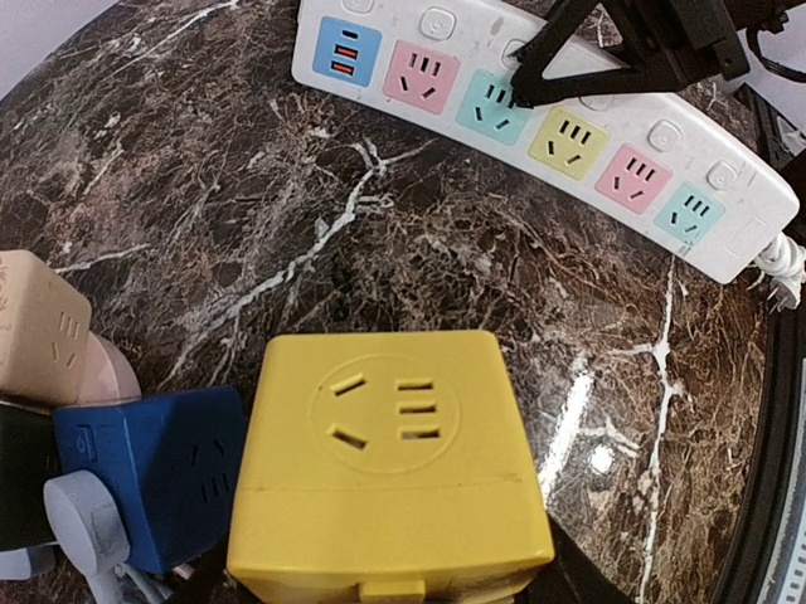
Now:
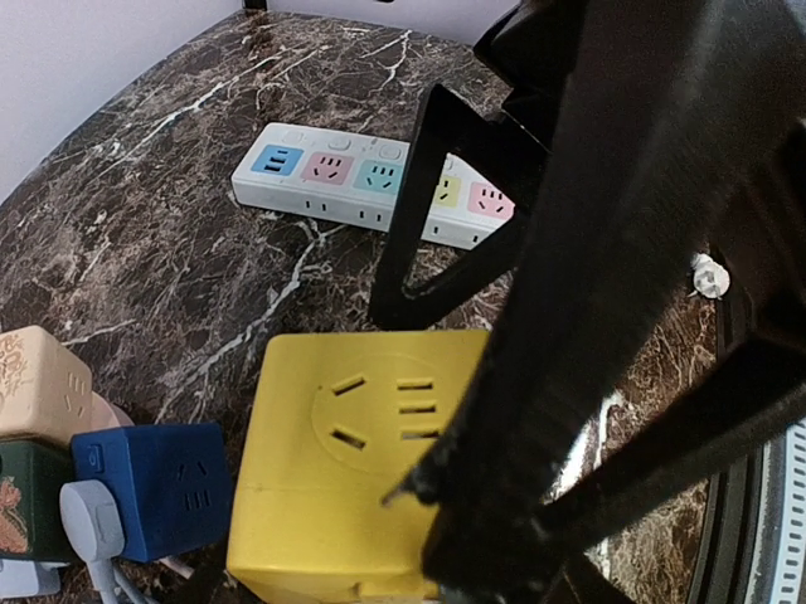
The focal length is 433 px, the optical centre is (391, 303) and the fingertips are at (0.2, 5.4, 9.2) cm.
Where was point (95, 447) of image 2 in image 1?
[83, 429]
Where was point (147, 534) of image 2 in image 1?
[157, 537]
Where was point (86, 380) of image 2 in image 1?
[82, 320]
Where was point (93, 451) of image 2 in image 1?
[82, 434]
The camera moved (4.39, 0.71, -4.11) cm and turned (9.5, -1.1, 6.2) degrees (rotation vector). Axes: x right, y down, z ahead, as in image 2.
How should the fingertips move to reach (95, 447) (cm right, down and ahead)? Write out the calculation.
In image 1: (83, 429)
Lens distortion: too large to triangulate
Estimated depth: about 15.3 cm
Right of the camera: about -13.1 cm
Down from the camera: about 6.3 cm
Offset = (right, down, depth) - fingertips = (-13.1, 6.3, 15.3) - (0.2, 5.4, 9.2) = (-13.3, 0.9, 6.1) cm
Between the fingers? no
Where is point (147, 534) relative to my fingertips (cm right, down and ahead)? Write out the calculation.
In image 1: (157, 537)
Lens distortion: significant, but it mostly cancels in the depth
Corrected for the turn = (157, 537) rotated by (-9.5, 1.1, -6.2) degrees = (174, 664)
Shift in y = 664 - 534 = 130 px
Pixels from centre = 664 - 303 = 361 px
Depth = (focal length * move down - pixels from centre * move ahead) / shift = (433 * 0.71 - 361 * (-4.11)) / 130 = (307.43 - (-1483.71)) / 130 = 1791.14 / 130 = 13.8 cm
Right of the camera: about -9.8 cm
Down from the camera: about 9.3 cm
Offset = (right, down, depth) - fingertips = (-9.8, 9.3, 13.8) - (0.2, 5.4, 9.2) = (-10.0, 3.9, 4.6) cm
Between the fingers? no
